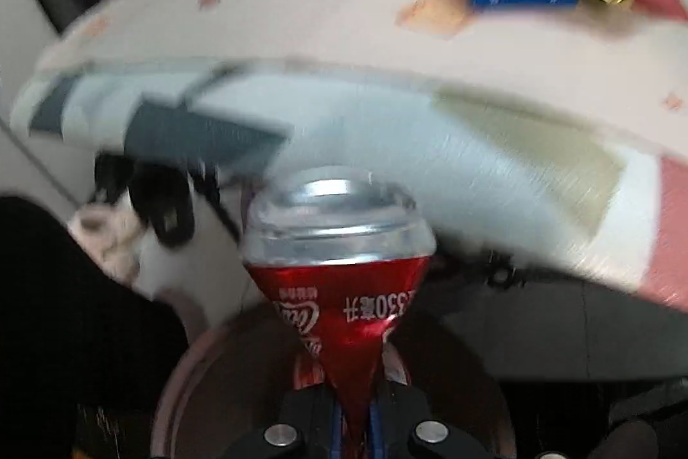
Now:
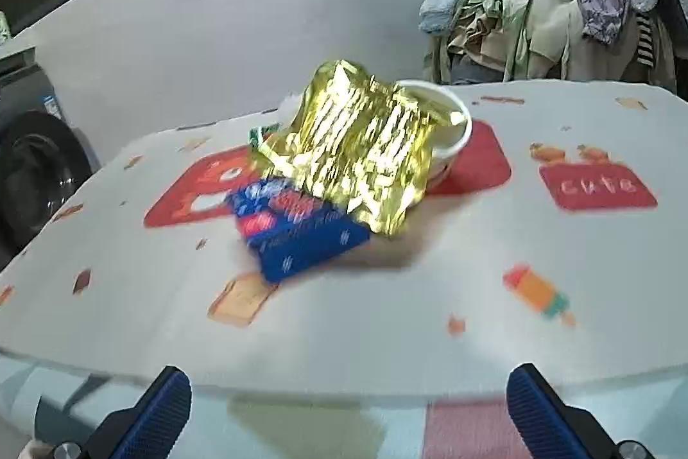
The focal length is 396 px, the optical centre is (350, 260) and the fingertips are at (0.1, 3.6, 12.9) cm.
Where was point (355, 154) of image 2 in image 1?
out of view
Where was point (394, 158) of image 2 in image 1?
out of view
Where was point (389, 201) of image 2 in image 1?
out of view
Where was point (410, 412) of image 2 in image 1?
[644, 157]
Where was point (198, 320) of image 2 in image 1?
[381, 24]
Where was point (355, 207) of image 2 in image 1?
out of view
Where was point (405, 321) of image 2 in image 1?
[625, 80]
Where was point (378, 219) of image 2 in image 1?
out of view
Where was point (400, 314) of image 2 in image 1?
[618, 73]
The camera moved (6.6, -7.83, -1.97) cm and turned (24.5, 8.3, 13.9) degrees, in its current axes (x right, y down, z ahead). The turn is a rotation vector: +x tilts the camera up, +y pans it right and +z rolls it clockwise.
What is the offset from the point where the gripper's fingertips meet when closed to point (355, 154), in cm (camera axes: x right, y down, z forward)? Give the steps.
In image 1: out of view, so can't triangulate
Estimated depth: about 24.8 cm
Right of the camera: about 0.3 cm
Down from the camera: about -6.8 cm
From the fingertips = (right, down, depth) - fingertips = (0.3, -6.8, 24.8) - (0.1, 3.6, 12.9) = (0.2, -10.4, 11.9) cm
Between the fingers? no
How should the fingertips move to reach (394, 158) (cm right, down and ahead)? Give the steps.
In image 1: out of view, so can't triangulate
Estimated depth: about 25.3 cm
Right of the camera: about 2.9 cm
Down from the camera: about -6.7 cm
From the fingertips = (right, down, depth) - fingertips = (2.9, -6.7, 25.3) - (0.1, 3.6, 12.9) = (2.8, -10.3, 12.4) cm
Between the fingers? no
